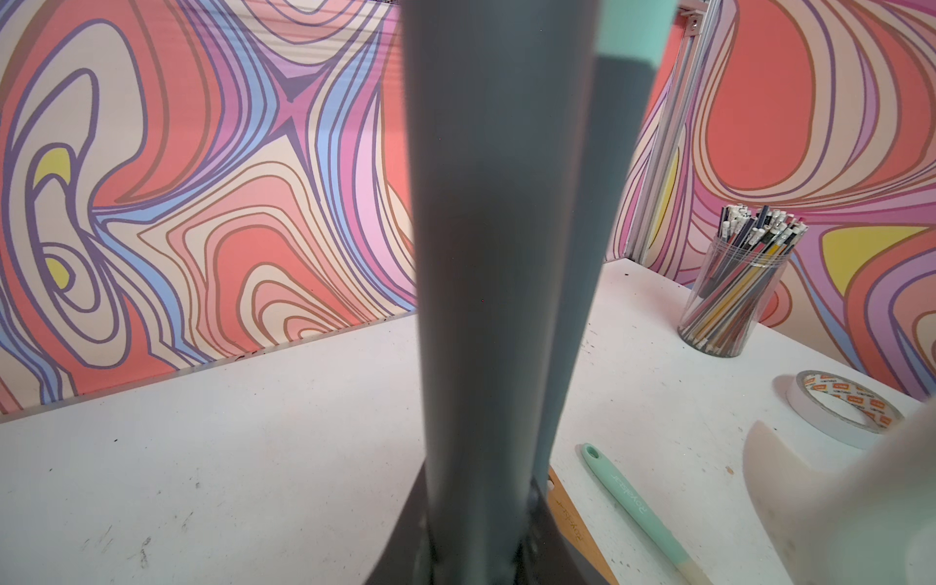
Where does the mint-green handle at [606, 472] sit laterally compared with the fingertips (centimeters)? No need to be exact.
right: 13 cm

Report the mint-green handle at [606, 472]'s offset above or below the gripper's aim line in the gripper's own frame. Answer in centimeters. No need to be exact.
down: 20 cm

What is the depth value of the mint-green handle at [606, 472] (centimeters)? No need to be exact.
31 cm

